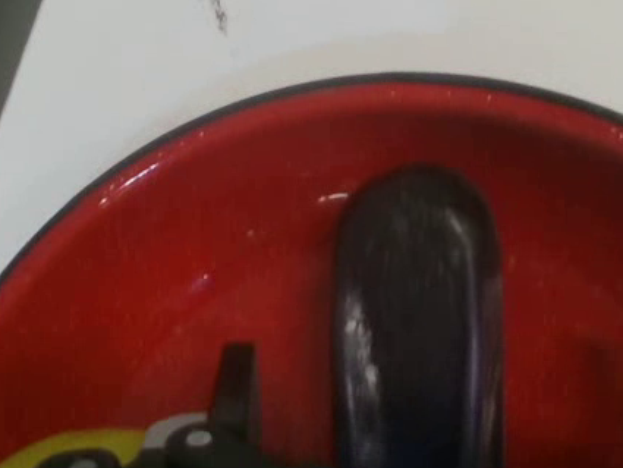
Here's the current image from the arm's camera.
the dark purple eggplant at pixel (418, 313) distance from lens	211 millimetres.
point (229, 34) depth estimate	264 millimetres.
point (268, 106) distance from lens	218 millimetres.
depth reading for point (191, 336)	244 millimetres.
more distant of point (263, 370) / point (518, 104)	Point (263, 370).
